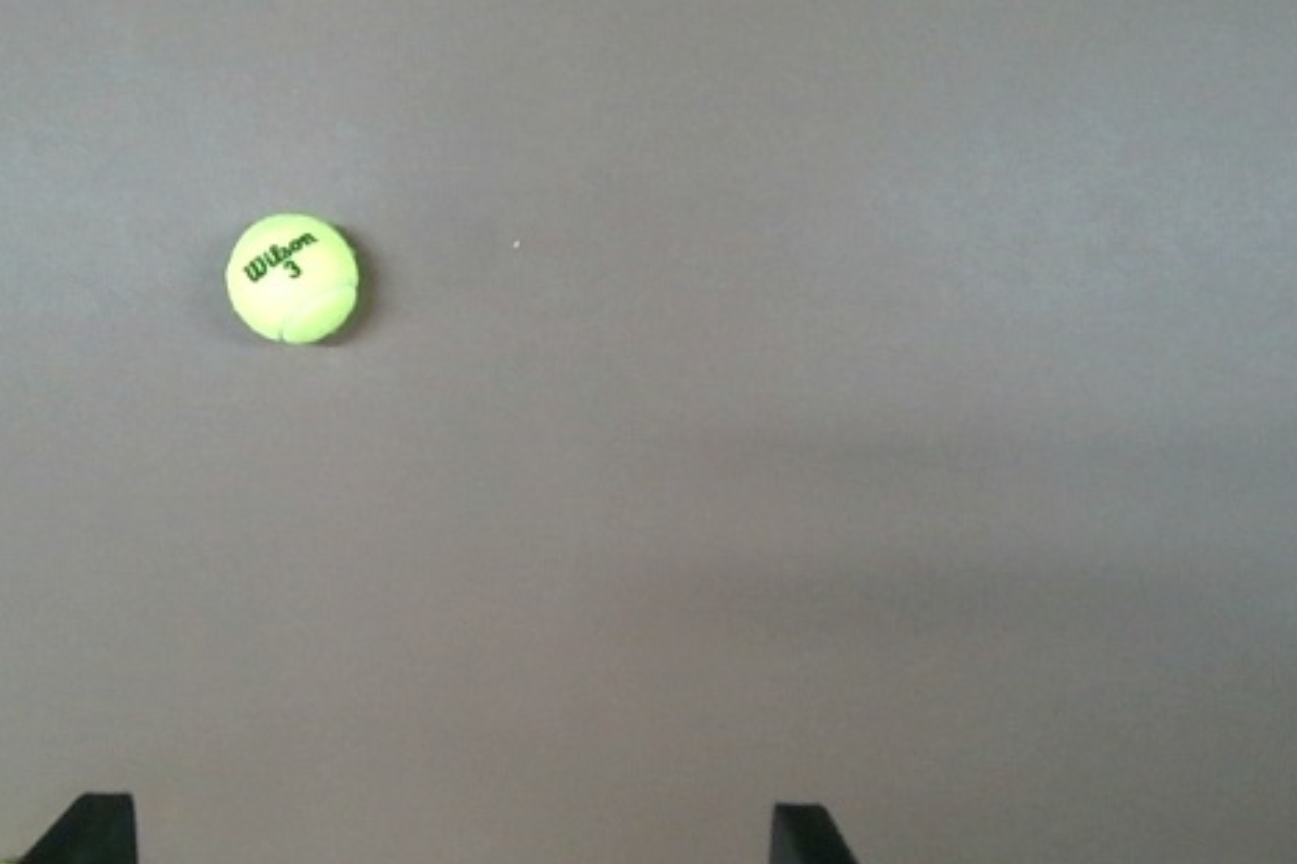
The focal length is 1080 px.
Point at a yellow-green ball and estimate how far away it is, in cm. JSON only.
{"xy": [295, 270], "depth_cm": 55.8}
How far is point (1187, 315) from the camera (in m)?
0.618
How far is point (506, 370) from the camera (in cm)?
62.0
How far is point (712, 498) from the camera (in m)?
0.631
